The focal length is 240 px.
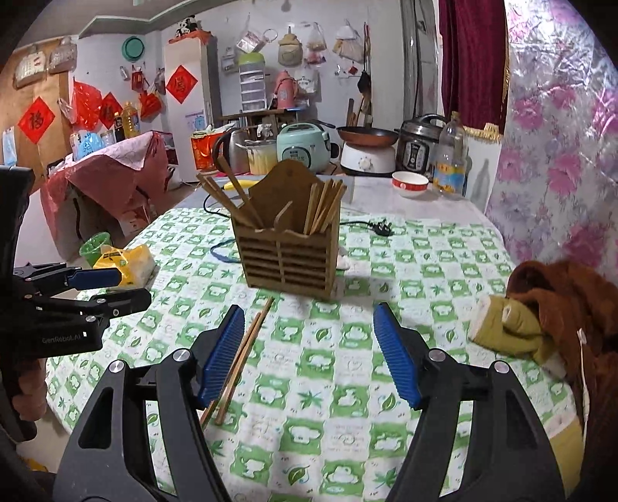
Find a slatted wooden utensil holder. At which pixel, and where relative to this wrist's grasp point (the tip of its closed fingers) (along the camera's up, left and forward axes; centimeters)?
[288, 259], offset (1.9, 3.1, 20.3)

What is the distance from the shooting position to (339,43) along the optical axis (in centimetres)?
163.6

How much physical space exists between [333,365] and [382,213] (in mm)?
439

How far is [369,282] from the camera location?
0.379 m

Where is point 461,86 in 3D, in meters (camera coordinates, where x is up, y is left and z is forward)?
(0.664, -0.629, 0.662)

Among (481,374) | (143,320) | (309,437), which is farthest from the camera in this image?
(143,320)

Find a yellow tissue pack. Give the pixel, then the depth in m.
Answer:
[126, 265], 0.343 m

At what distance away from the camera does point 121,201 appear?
127.2 cm

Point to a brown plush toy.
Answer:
[549,317]

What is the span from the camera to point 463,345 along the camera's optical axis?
10.23 inches

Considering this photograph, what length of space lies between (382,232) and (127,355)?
0.536 meters

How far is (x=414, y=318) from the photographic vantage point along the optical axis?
31.2 centimetres

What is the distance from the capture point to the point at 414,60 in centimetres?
143.8

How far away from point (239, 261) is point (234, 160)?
2.492 ft

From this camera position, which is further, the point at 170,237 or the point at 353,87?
the point at 353,87

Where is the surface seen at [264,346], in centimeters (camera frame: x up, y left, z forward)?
(-13.3, 6.0, 29.2)

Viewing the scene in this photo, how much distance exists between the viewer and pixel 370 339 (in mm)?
292

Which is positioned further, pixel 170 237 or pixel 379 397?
pixel 170 237

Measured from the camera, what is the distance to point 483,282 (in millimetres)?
353

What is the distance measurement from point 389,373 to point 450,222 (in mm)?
438
